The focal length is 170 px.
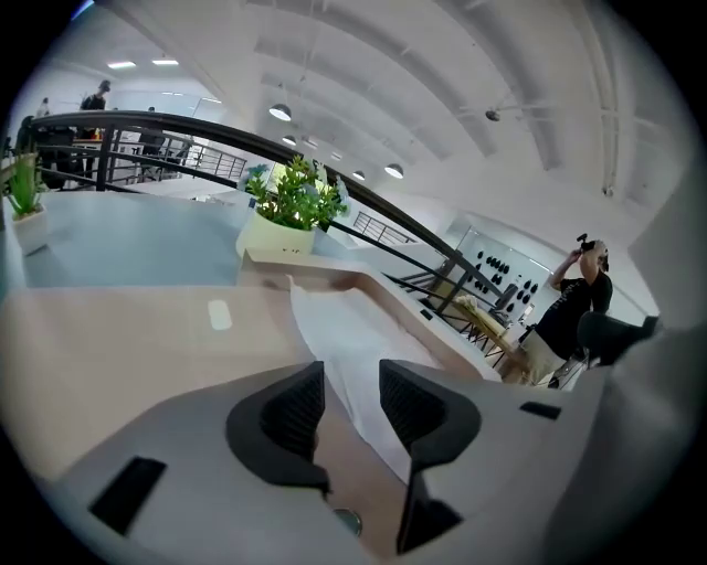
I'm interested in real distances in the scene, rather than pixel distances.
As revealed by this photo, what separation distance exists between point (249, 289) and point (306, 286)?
81mm

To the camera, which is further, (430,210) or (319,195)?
(430,210)

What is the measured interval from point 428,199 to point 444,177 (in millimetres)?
786

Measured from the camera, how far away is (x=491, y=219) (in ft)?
8.89

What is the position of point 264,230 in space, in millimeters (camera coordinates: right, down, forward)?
(-125, -74, 213)

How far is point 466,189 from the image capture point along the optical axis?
127.81 inches

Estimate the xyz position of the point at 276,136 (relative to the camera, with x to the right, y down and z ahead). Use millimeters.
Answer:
(-2627, -4987, 4317)

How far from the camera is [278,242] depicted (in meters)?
0.23

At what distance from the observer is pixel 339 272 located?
256 millimetres

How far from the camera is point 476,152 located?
9.480ft

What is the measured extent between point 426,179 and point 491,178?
1978 mm

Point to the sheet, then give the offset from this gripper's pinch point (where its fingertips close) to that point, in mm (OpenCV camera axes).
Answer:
(354, 332), offset (-8, 13, 103)

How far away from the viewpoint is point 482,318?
883 mm

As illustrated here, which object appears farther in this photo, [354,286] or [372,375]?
[354,286]

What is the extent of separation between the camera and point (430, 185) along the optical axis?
4.21m

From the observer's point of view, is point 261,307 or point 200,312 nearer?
point 200,312

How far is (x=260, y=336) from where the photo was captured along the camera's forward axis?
5.67 inches

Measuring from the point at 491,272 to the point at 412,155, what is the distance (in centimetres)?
428.4
